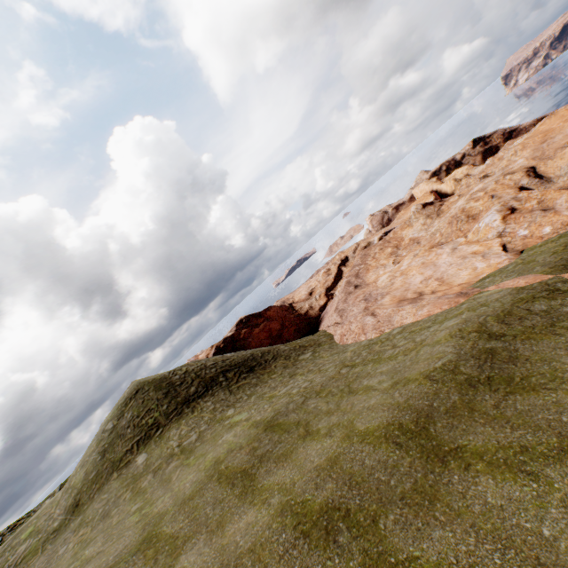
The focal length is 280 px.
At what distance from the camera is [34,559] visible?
17969 millimetres

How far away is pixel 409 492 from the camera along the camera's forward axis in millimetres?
6863

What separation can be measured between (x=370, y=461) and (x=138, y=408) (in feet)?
80.6

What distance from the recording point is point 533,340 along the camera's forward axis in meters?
10.1

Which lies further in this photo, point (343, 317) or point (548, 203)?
point (343, 317)

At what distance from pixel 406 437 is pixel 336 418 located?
13.2 ft

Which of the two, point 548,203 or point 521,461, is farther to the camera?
point 548,203

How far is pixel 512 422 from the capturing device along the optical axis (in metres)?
7.45

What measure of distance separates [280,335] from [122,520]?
32481 mm

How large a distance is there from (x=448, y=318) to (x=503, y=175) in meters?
22.6

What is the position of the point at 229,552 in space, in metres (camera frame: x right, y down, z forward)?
(-1.45, 7.15, 7.57)

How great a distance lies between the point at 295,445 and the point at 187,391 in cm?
1748

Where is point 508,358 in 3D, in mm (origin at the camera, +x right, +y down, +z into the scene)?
(7817, 2575, 9867)

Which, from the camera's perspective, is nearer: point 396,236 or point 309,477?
point 309,477

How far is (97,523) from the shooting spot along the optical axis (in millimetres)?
16766

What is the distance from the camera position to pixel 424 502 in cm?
649

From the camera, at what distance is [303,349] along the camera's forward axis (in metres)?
30.0

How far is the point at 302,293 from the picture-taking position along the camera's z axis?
6725 centimetres

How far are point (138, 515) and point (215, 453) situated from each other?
4376 millimetres

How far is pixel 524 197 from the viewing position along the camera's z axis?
926 inches

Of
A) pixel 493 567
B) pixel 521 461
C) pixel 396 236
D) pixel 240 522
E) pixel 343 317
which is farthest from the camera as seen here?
pixel 396 236

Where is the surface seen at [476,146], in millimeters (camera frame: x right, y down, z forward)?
(50784, -36241, 75062)

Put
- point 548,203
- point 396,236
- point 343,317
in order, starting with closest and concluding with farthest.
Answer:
point 548,203, point 343,317, point 396,236
